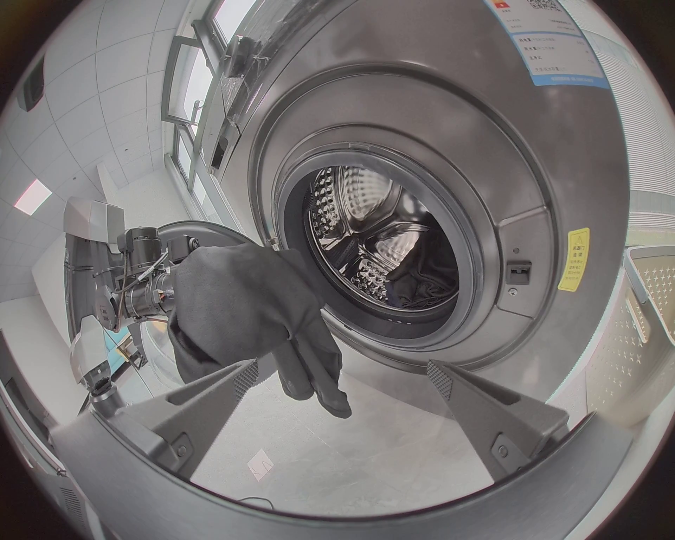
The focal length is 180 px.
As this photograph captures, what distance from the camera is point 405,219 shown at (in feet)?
1.50

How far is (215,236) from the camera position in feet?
1.04

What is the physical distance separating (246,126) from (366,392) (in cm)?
72.1

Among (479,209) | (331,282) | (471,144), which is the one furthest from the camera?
(331,282)

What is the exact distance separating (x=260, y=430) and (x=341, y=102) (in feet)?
2.90

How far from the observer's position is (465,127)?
8.7 centimetres

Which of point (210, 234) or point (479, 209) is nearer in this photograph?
point (479, 209)

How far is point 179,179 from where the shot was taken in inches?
88.96

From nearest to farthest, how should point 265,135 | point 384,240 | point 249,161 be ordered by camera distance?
point 265,135, point 249,161, point 384,240

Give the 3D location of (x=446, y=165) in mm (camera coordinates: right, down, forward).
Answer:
(82, -79, 114)

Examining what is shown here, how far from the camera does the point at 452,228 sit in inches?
5.40

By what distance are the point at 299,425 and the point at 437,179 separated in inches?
28.72

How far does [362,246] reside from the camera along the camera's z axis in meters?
0.61

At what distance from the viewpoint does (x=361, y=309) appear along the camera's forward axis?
38.3 centimetres

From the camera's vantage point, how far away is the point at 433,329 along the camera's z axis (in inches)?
9.50

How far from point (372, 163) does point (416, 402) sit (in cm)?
53.6

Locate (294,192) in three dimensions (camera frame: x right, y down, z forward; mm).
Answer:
(-62, -110, 246)

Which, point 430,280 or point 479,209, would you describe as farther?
point 430,280

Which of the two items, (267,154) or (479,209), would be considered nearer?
(479,209)

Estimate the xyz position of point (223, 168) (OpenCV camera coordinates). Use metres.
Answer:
(-0.235, -0.208, 0.306)

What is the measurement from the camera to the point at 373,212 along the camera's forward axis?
51.4 centimetres

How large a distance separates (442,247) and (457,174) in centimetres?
22.6

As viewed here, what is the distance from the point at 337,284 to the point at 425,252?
7.69 inches
